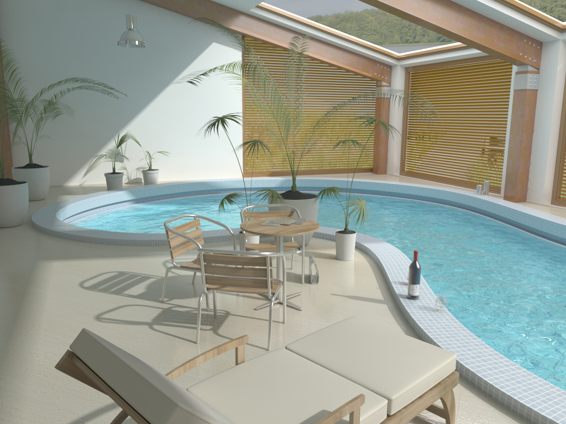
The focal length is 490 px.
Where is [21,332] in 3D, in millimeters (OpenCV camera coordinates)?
(-2032, 933, 3806)

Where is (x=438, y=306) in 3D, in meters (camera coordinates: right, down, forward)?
(1.28, 0.78, 4.04)

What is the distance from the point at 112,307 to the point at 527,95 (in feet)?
28.0

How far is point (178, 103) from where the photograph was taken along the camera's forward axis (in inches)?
478

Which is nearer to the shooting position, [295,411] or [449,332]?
[295,411]

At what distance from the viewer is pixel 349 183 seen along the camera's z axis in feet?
40.6

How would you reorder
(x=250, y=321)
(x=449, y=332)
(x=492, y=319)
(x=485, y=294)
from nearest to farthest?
(x=449, y=332) → (x=250, y=321) → (x=492, y=319) → (x=485, y=294)

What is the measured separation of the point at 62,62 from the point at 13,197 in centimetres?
512

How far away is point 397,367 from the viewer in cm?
243

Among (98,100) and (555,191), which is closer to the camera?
(555,191)

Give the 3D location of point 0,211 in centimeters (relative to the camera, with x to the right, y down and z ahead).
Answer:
(-409, -1, 711)

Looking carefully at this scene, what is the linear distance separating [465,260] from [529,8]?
4794 millimetres

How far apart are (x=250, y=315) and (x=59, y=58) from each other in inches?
370

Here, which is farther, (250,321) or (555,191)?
(555,191)

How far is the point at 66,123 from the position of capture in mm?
11292

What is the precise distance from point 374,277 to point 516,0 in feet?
20.3

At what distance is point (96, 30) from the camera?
11.2m

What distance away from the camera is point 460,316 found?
482cm

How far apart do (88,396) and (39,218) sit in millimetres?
5400

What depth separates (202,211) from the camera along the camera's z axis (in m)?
9.99

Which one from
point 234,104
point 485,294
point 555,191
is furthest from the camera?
point 234,104

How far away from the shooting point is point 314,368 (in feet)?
7.99

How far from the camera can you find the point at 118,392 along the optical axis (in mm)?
1541
